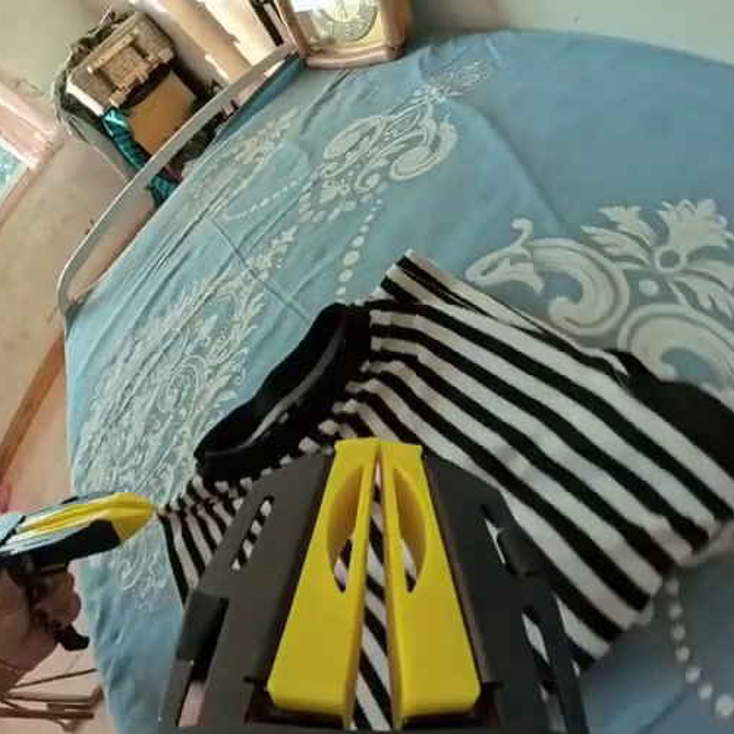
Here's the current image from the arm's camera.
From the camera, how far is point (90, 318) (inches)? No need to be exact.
39in or so.

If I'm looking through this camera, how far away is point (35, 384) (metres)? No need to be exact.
Its depth is about 3.35m.

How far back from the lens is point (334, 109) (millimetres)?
Looks like 813mm.

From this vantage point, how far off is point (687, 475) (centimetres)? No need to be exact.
17cm or so.

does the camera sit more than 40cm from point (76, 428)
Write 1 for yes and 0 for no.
1

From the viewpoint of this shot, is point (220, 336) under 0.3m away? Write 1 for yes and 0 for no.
0

